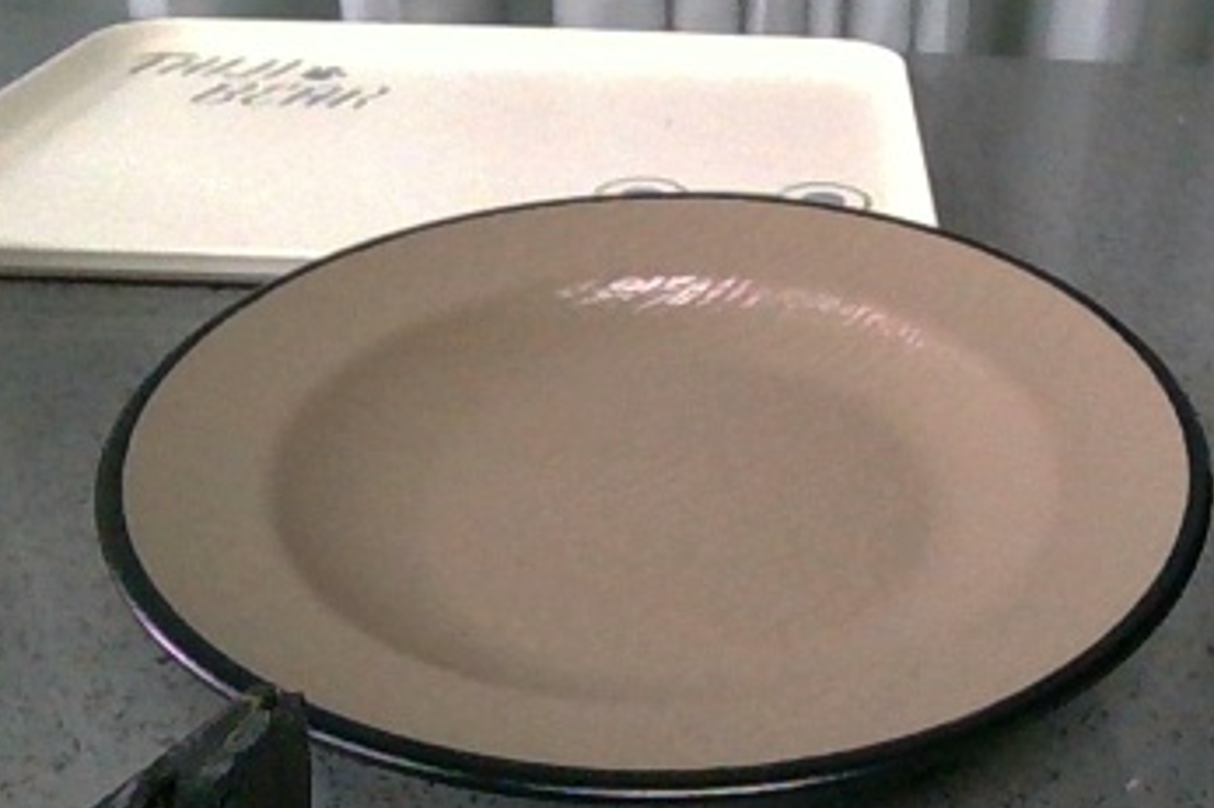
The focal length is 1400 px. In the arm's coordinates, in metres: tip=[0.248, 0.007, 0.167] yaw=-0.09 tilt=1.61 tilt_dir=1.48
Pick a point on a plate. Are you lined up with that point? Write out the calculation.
Plate: at (596, 498)
Where the gripper would land if it went straight down: below the image
Offset right in the image ≈ -0.041 m
Offset up in the image ≈ 0.199 m
Image right, in the arm's axes = (cos(yaw), sin(yaw)) = (cos(-0.09), sin(-0.09)) = (0.996, -0.090)
Image up, in the arm's axes = (-sin(yaw), cos(yaw)) = (0.090, 0.996)
Move = offset right × image right + offset up × image up = -0.041 × (0.996, -0.090) + 0.199 × (0.090, 0.996) = (-0.023, 0.202) m
Goal = tip + move = (0.248, 0.007) + (-0.023, 0.202) = (0.225, 0.209) m
Distance to move = √((-0.023)² + 0.202²) = 0.203 m
Lined up (within 0.02 m)? 0.203 ≥ 0.02, so no
